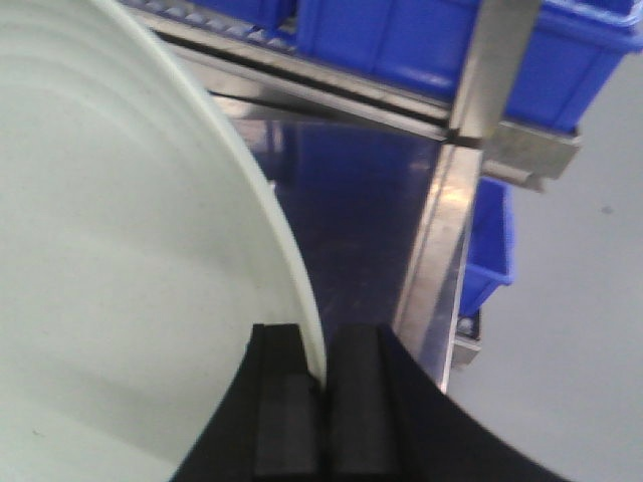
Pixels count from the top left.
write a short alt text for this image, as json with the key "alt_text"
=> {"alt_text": "a large pale rounded object close to the camera, with blue bins and metal framing behind it"}
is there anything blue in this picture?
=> yes, there are blue bins in the background.
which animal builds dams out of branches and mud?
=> the beaver
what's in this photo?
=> a big, smooth, pale object fills the left side up close, with dark gripper parts at the bottom and a metal frame with blue bins behind.
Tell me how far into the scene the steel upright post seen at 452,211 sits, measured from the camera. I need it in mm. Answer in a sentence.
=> I'd estimate 597 millimeters.
